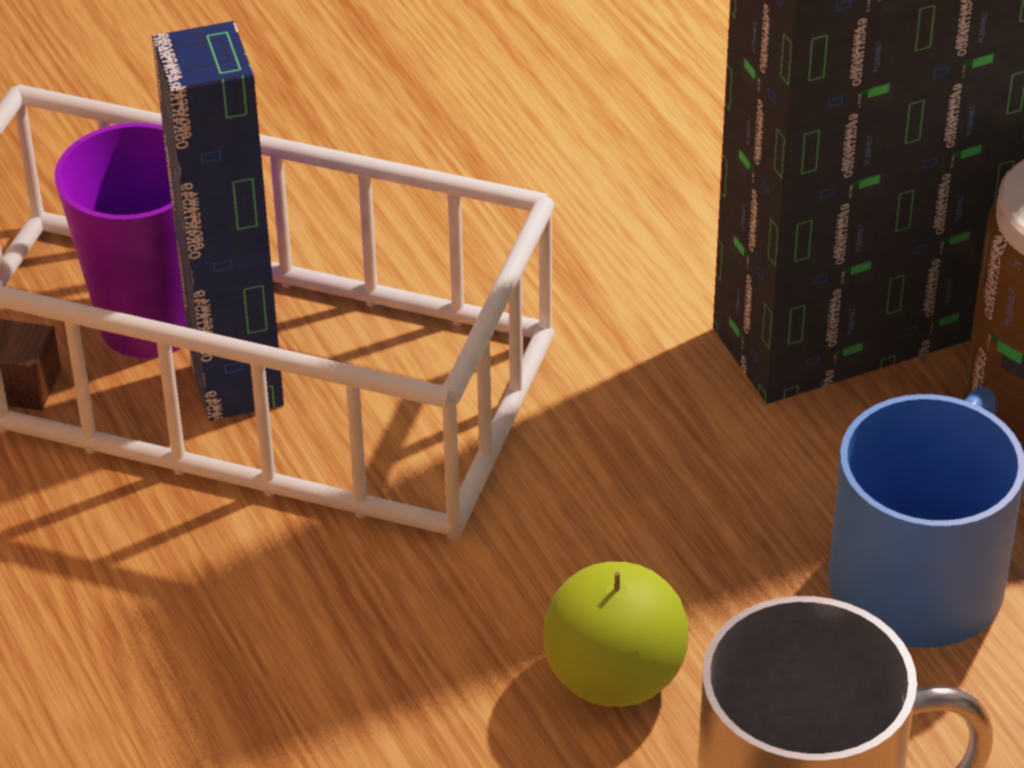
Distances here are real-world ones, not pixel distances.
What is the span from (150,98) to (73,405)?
24.3 cm

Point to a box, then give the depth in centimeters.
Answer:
(218, 206), 133.1 centimeters

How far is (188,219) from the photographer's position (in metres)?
1.331

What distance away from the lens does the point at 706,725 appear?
45.92 inches

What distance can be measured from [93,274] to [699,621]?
0.346 m

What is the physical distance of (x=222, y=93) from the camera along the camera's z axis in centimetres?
128.7

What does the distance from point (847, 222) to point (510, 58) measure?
12.92 inches

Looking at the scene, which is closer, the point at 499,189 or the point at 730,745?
the point at 730,745

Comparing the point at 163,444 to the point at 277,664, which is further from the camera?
the point at 163,444

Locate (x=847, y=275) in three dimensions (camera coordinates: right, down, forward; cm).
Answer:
(16.1, -5.2, 138.8)

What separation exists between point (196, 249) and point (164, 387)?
67mm

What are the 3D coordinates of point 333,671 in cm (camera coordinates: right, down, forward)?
(-8.1, 13.0, 130.7)

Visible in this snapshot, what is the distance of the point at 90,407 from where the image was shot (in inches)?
54.65

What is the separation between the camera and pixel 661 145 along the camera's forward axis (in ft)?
5.159

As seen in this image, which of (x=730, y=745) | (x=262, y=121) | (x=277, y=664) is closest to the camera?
(x=730, y=745)

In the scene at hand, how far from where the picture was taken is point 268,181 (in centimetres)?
155.4

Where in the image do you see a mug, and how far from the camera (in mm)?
(927, 481), 1350 mm

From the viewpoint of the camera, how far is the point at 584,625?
1.255 m

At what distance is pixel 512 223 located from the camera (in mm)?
1527
